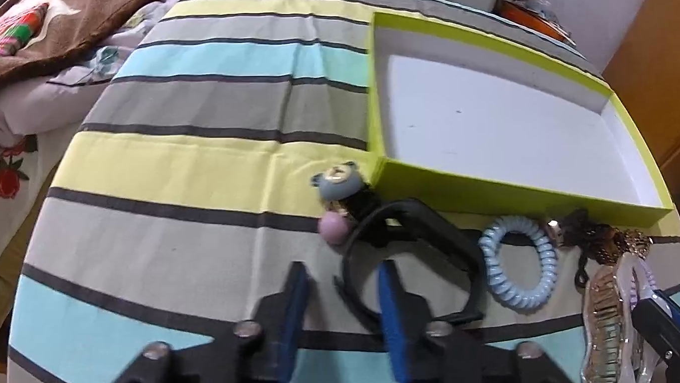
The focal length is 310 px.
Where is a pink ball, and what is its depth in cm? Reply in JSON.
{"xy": [333, 227], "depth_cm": 13.1}
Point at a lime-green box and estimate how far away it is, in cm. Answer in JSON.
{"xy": [480, 123], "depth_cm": 19.4}
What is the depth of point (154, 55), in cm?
20.4
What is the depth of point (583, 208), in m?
0.14
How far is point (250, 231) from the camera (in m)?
0.14
